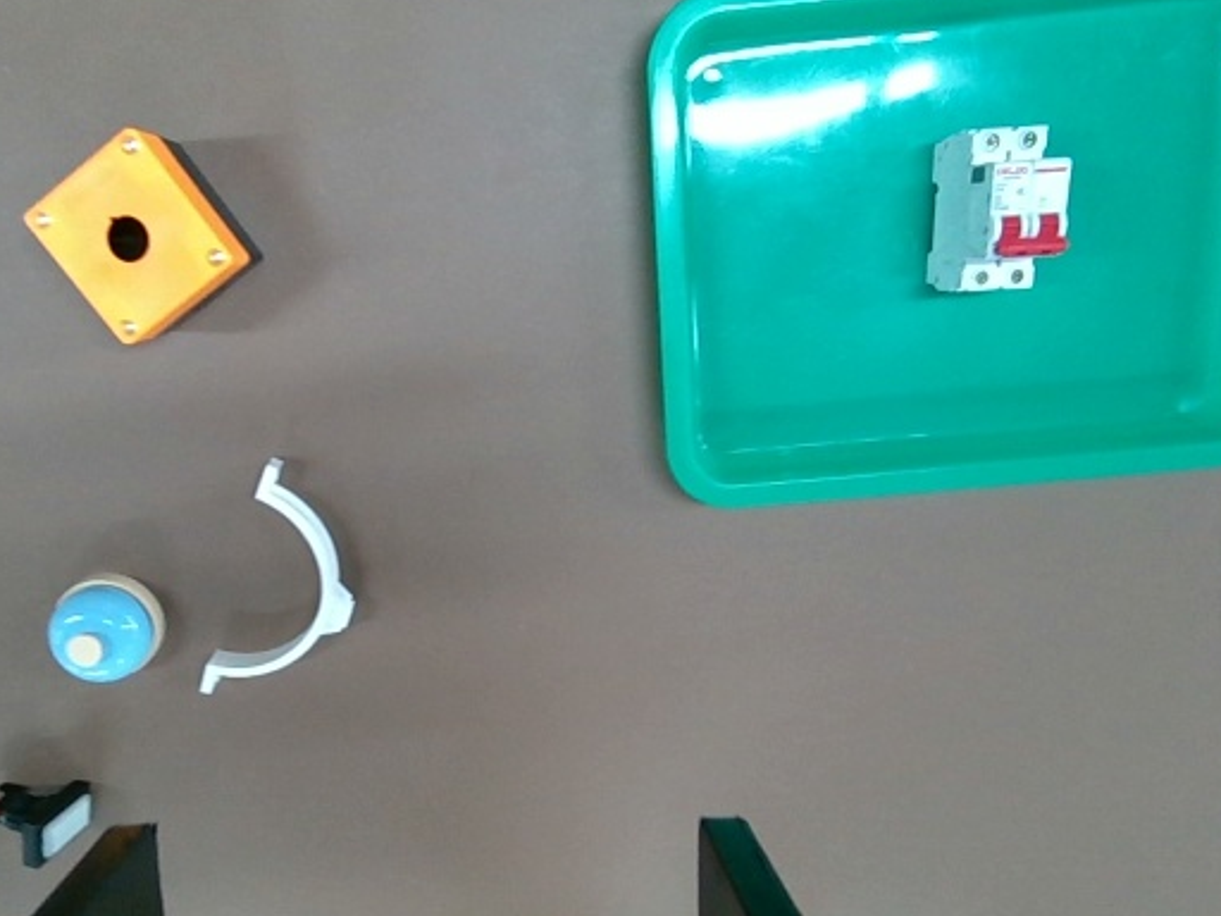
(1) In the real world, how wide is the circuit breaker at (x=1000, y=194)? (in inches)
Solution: 2.5 inches
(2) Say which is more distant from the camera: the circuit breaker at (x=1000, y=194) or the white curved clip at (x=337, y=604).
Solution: the white curved clip
